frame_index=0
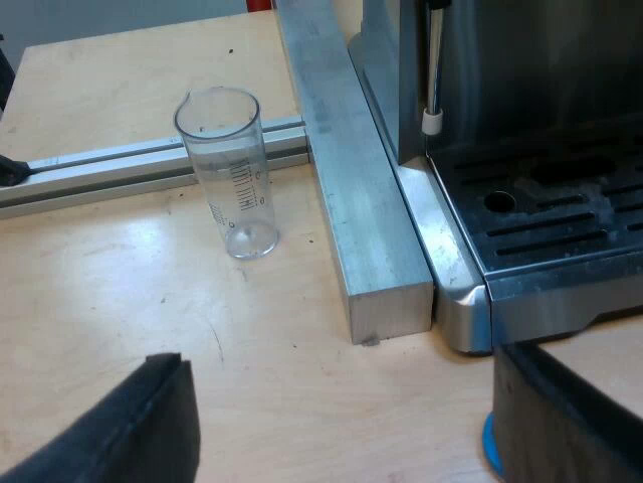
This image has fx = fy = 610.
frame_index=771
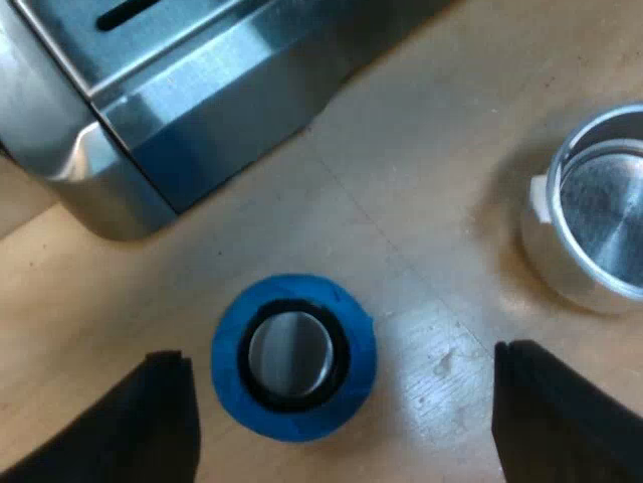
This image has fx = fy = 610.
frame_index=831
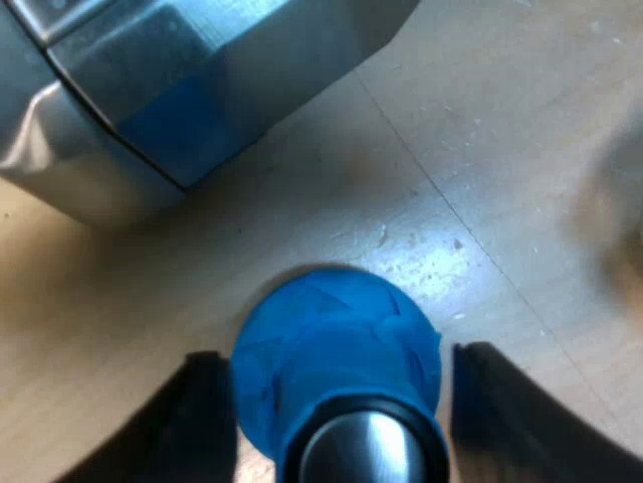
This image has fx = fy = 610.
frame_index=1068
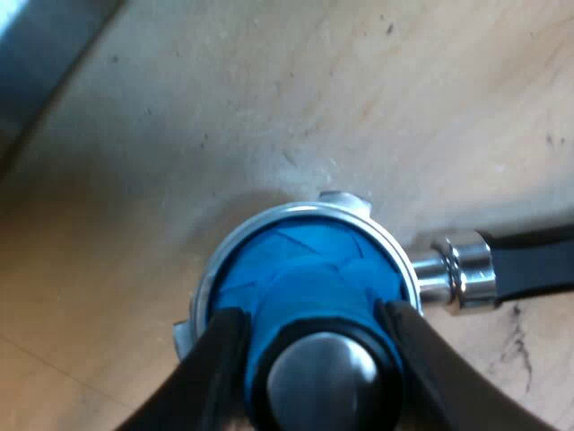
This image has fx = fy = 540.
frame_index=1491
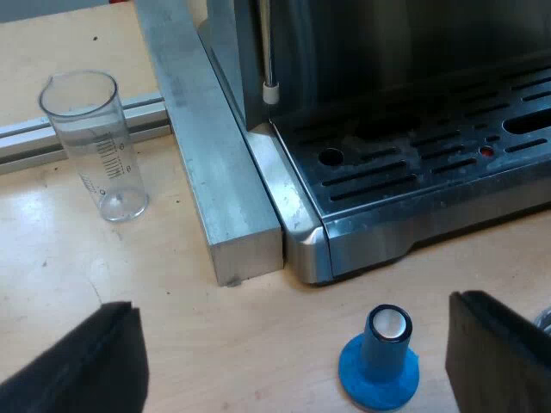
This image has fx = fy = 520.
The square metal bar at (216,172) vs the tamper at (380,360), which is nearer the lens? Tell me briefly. The nearer one is the tamper.
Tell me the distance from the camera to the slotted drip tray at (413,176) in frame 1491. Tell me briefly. 37.8 centimeters, roughly.
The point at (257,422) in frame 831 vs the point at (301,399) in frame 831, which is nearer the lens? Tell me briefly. The point at (301,399) in frame 831 is in front.
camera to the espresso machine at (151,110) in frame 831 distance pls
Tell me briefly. 10.1 centimeters or so.
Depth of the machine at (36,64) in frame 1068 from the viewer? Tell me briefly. Maybe 15.7 centimeters.
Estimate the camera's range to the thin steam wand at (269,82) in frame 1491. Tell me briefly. Its depth is about 38.8 centimeters.
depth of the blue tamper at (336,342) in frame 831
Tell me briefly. Its depth is about 11.7 centimeters.
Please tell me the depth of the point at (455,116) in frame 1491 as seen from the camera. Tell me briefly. Approximately 41.9 centimeters.
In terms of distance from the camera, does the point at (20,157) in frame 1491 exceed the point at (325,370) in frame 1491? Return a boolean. true
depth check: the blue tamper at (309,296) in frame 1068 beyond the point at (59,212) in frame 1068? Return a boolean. false
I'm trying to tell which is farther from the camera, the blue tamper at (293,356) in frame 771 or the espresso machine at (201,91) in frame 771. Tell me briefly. The espresso machine is further away.
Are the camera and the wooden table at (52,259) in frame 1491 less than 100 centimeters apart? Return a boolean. true
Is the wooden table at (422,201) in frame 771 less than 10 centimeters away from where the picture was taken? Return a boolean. false
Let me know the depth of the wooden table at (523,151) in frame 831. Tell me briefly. 15.6 centimeters, roughly.
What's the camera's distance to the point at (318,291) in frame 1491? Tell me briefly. 38.3 centimeters or so.
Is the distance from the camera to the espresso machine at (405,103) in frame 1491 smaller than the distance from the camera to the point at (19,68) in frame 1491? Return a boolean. true
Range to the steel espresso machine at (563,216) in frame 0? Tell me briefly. Around 36.9 centimeters.
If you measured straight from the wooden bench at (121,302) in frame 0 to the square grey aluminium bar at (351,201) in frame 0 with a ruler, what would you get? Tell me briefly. Close to 17.6 centimeters.
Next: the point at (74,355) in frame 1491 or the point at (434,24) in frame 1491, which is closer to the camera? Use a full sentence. The point at (74,355) in frame 1491 is closer to the camera.
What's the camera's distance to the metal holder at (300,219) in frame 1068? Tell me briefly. Close to 13.9 centimeters.
